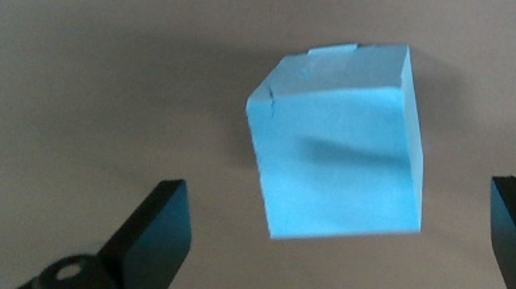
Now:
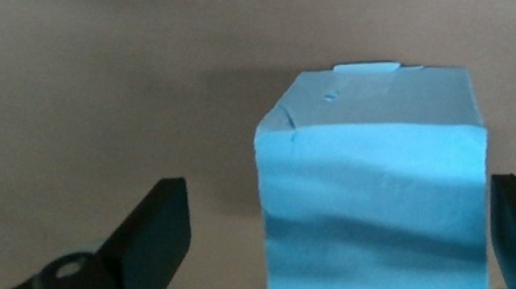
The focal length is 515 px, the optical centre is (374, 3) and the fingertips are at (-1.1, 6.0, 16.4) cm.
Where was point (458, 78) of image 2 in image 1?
[400, 53]
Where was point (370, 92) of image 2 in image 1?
[332, 68]
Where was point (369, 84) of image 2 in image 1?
[333, 62]
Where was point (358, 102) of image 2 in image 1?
[322, 76]
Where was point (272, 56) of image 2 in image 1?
[260, 43]
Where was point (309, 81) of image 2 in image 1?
[289, 63]
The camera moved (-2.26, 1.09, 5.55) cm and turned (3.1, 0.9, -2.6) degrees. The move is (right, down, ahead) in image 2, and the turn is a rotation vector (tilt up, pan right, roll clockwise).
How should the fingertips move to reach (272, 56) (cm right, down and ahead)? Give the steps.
In image 1: (260, 43)
Lens distortion: small
Without the rotation = (260, 43) rotated by (-3.1, -0.9, 2.6) degrees = (248, 66)
Shift in x = 248 − 272 = -24 px
Pixels from centre = 248 − 374 = -126 px
Depth = (focal length × move right − pixels from centre × move ahead) / shift = (515 × (-2.26) − (-126) × 5.55) / (-24) = (-1163.9 − (-699.3)) / (-24) = -464.6 / (-24) = 19.4 cm
Right of the camera = (x − centre x) × depth / focal length = (272 − 374) × 19.4 / 515 = -3.8 cm
Down from the camera = (y − centre y) × depth / focal length = (56 − 3) × 19.4 / 515 = 2.0 cm
Offset = (right, down, depth) − fingertips = (-3.8, 2.0, 19.4) − (-1.1, 6.0, 16.4) = (-2.7, -4.0, 3.0) cm
Between the fingers? no
